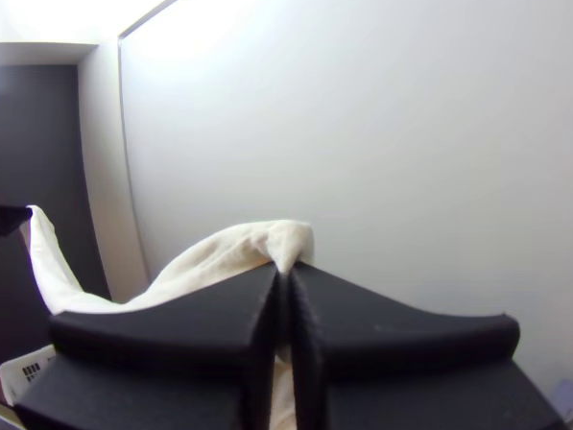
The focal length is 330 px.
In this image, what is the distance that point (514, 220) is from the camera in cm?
54.0

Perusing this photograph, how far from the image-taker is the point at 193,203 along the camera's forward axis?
3.426 ft

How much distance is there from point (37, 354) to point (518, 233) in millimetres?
1576

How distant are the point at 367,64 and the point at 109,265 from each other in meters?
1.628

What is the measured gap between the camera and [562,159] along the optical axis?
17.89 inches

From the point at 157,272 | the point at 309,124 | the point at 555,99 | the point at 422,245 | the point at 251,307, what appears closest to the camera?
the point at 251,307

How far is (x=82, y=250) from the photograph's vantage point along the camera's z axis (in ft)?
5.264

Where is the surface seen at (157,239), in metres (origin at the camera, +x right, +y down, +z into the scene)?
(-0.505, 0.104, 1.231)

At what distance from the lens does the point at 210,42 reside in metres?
0.865

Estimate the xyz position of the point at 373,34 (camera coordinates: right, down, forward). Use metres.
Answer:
(0.188, -0.382, 0.609)

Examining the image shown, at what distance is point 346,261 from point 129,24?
1.236 m

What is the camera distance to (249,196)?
0.900 meters

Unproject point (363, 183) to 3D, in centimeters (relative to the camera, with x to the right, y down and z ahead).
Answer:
(16.7, -6.7, 70.5)

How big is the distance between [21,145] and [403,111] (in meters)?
1.760

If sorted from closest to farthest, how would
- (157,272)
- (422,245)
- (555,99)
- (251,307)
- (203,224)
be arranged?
(251,307)
(555,99)
(422,245)
(203,224)
(157,272)

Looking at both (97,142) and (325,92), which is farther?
(97,142)

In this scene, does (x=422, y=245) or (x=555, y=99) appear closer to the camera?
(x=555, y=99)

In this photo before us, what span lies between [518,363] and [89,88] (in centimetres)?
202.2

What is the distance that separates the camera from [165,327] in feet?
0.149

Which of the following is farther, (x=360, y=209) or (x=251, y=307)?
(x=360, y=209)

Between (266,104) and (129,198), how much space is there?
2.751 ft

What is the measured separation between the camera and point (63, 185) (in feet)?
4.920

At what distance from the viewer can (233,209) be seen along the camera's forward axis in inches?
37.19
